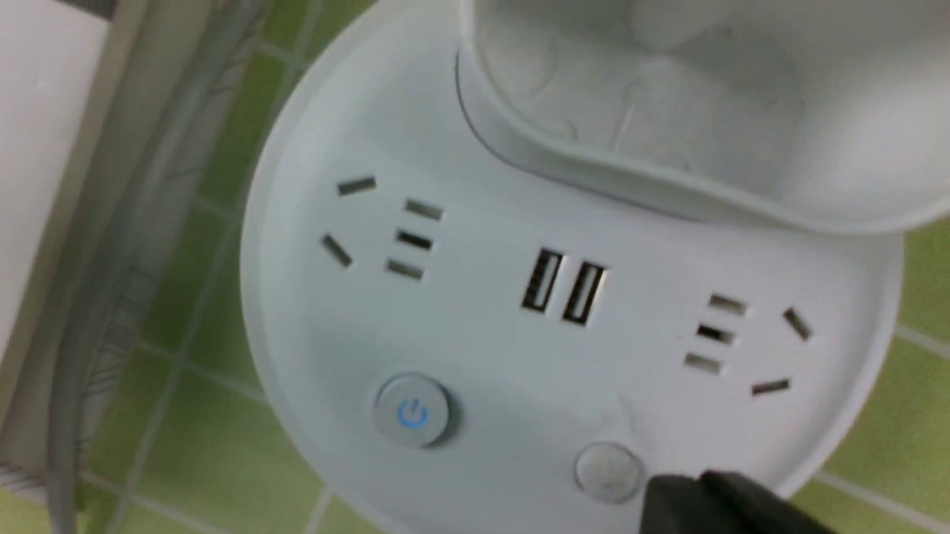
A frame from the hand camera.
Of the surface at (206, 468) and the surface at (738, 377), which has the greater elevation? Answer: The surface at (738, 377).
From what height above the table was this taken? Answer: 19.1 cm.
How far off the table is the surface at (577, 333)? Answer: 3.2 cm.
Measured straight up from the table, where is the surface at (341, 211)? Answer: 3.1 cm.
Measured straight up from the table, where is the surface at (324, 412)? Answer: 3.0 cm.
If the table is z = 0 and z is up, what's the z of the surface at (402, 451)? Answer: 3.1 cm.
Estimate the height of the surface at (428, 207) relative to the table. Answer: 3.1 cm.
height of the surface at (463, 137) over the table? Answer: 3.1 cm.
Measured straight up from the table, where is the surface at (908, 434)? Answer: 0.0 cm.
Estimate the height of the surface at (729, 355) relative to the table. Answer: 3.1 cm.
